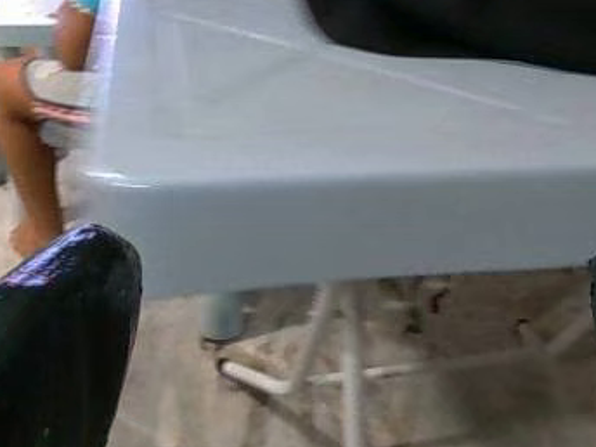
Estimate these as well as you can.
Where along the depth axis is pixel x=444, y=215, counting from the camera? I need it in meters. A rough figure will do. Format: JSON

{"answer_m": 0.22}

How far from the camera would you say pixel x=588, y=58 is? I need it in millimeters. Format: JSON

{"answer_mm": 293}

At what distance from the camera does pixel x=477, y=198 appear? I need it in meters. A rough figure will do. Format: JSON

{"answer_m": 0.21}

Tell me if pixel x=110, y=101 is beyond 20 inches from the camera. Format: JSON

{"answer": false}

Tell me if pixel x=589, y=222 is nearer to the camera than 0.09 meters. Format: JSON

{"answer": false}

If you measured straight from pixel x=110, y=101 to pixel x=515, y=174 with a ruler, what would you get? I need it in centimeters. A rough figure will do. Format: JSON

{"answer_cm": 14}

